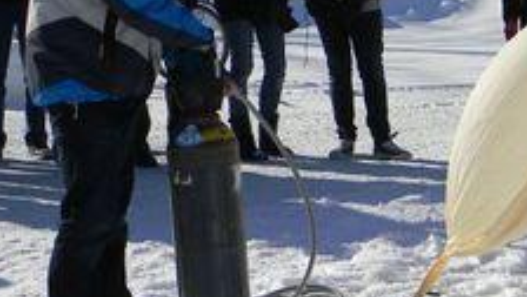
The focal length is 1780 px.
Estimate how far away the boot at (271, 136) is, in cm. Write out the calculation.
Opposite edges: (263, 114), (275, 159)
Real size: about 25.0 cm
Size in the image = sqrt((275 - 263)^2 + (159 - 114)^2) = 47 px
Depth = focal length * real size / size in the image = 1780 * 25.0 / 47 = 946.8 cm
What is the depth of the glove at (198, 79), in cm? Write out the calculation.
Opposite edges: (194, 48), (194, 122)
Real size: about 22.1 cm
Size in the image = 122 - 48 = 74 px
Depth = focal length * real size / size in the image = 1780 * 22.1 / 74 = 531.6 cm
